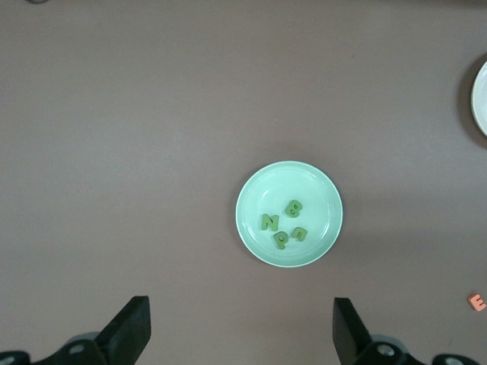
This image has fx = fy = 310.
Would the green plate near (283, 182) remain out ahead of the end effector after it moves 74cm forward?
No
What's the lateral misalignment of the small green letter near (293, 210) relative to the jaws?
Right: 7.1cm
Estimate the left/right move needed to align the gripper with the green plate near (283, 182).
Right: 5.2cm
Up or down, and how much, to bring the fingers in line with the green plate near (283, 182) in the wrist camera picture?
Up: 5.3cm
How far in the gripper's pointing direction does the small green letter near (293, 210) lie beyond the fingertips?
About 43.5cm
